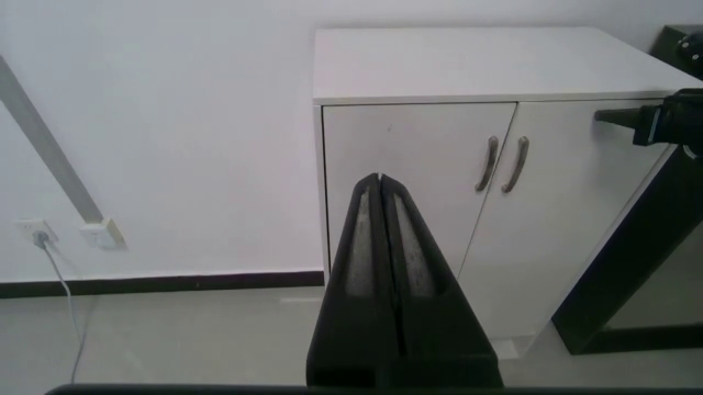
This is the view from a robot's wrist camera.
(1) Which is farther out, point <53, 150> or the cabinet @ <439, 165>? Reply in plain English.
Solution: Between the cabinet @ <439, 165> and point <53, 150>, the one that lies farther from the camera is point <53, 150>.
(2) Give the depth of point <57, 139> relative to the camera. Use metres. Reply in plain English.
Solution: Judging by eye, point <57, 139> is 0.814 m from the camera.
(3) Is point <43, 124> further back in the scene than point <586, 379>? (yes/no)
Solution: no
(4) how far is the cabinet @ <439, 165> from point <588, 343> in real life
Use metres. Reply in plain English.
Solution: Going straight from point <588, 343> to the cabinet @ <439, 165> covers 0.845 m.
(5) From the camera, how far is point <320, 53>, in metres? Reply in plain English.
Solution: Point <320, 53> sits 0.577 m from the camera.
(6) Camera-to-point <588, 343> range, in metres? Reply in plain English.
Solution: The distance from the camera to point <588, 343> comes out to 1.011 m.
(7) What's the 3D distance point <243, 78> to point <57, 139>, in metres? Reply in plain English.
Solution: Going straight from point <243, 78> to point <57, 139> covers 0.464 m.
